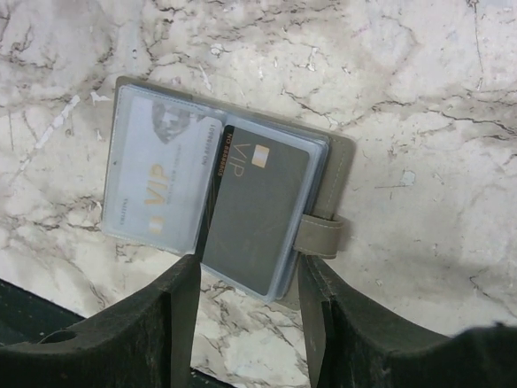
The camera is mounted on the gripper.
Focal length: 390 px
If the gripper is at the image centre, which way, left or right, must it move in the image to get away from the pale credit card located at column 166, row 136?
right

If the pale credit card located at column 166, row 136 tows the dark grey VIP card located at column 266, row 164 behind it, which way is the pair heading in the image, right or left?
left

